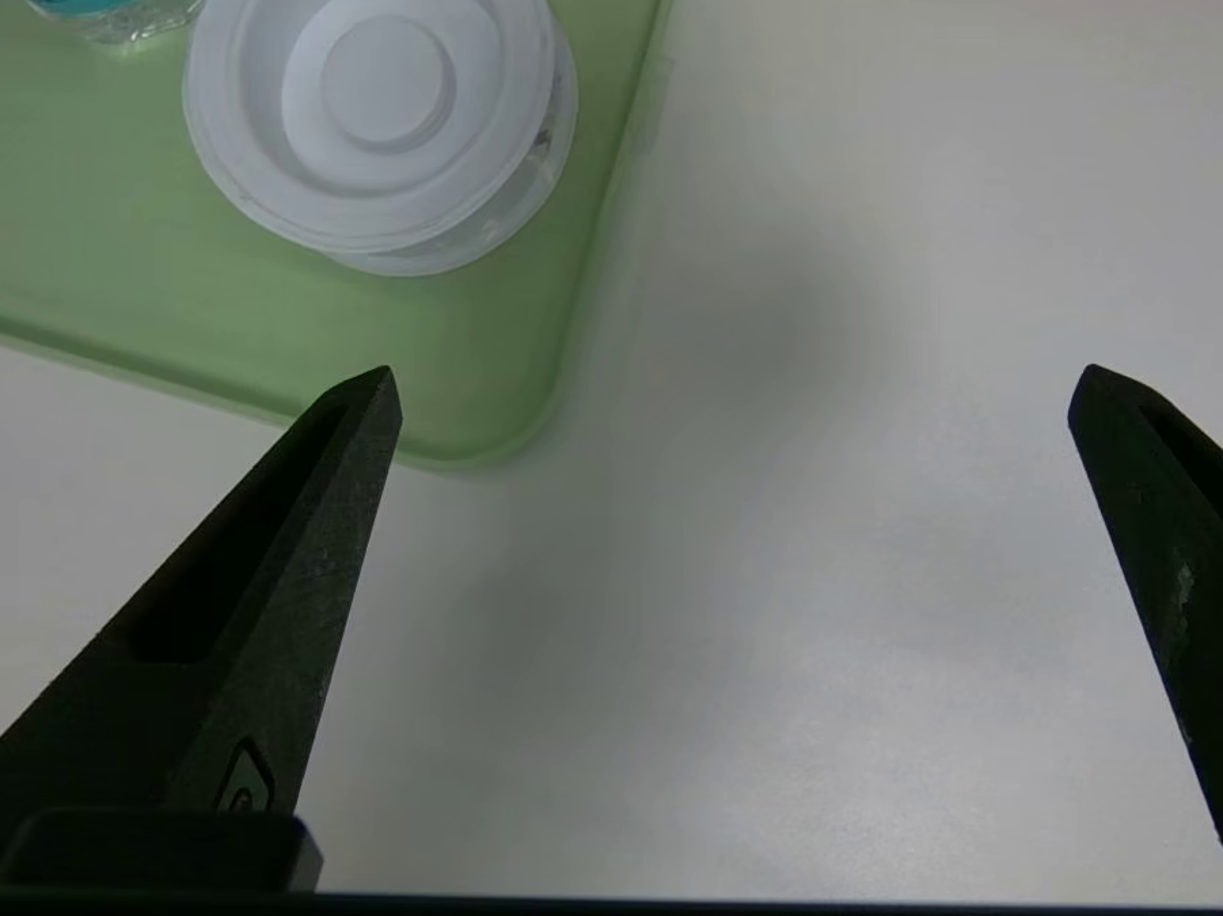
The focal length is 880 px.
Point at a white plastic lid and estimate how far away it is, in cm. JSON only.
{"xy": [373, 45], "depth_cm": 25.5}
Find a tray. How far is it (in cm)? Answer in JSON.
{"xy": [0, 198], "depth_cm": 28.6}
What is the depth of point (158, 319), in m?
0.279
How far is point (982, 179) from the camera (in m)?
0.260
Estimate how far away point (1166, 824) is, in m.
0.247
